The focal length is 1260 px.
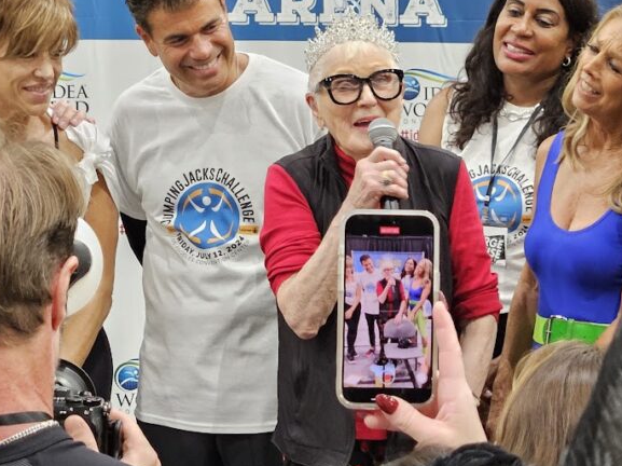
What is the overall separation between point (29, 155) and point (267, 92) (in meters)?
1.72

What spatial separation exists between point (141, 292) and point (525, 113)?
5.28ft

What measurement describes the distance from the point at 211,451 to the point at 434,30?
6.04ft

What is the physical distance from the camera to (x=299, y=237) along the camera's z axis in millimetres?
2459

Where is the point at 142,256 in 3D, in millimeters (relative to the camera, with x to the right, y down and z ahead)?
(-422, 58, 3141)

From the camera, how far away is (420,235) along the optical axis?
2232mm

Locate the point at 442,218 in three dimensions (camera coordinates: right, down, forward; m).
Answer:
(0.25, -0.03, 2.42)

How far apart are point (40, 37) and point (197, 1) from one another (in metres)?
0.42

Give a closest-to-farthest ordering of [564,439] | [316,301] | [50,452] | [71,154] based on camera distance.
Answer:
[50,452], [564,439], [316,301], [71,154]

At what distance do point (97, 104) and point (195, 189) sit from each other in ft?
4.18

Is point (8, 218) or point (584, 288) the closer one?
point (8, 218)

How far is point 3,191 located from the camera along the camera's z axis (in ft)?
4.11

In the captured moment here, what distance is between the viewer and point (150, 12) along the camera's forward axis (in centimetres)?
292

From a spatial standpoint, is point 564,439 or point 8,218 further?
point 564,439

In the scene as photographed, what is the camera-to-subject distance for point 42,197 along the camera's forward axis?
127 centimetres

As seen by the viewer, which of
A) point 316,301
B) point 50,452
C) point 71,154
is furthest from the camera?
point 71,154

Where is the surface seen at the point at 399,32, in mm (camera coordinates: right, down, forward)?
(298, -674, 4225)

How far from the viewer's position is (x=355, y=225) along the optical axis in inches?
87.5

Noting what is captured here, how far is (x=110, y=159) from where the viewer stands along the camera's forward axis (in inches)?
120

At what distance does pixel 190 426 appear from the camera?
297 centimetres

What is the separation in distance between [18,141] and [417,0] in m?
3.05

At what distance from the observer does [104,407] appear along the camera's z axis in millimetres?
1516

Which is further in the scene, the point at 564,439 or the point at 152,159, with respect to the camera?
the point at 152,159
